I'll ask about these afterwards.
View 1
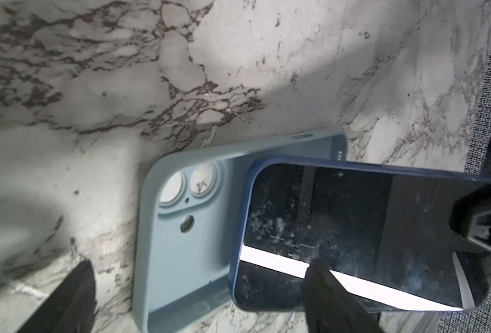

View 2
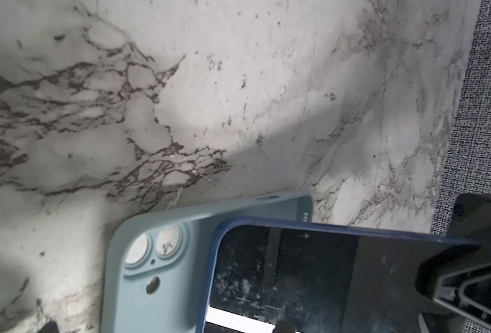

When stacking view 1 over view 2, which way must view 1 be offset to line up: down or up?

Down.

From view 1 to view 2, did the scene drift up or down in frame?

Down.

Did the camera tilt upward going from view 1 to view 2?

Yes.

